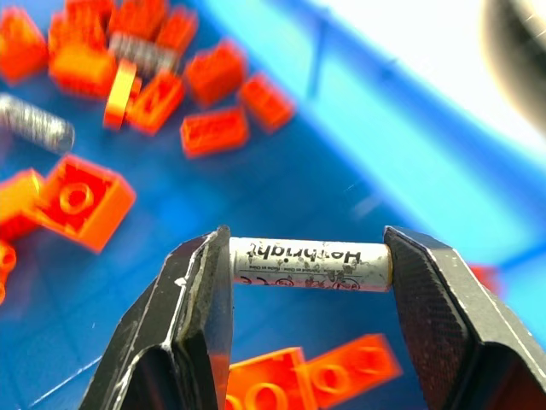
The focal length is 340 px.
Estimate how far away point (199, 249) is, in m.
0.080
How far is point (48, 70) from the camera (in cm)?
20.0
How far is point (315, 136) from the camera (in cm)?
17.5
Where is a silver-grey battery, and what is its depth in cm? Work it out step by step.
Location: (277, 262)
Edge pixels: (309, 287), (311, 241)
Size in the image = √((311 - 309)² + (287 - 241)²) = 46 px
Real size ≈ 1.4 cm
Distance from the camera = focal length · real size / size in the image = 340 · 1.4 / 46 = 10.3 cm
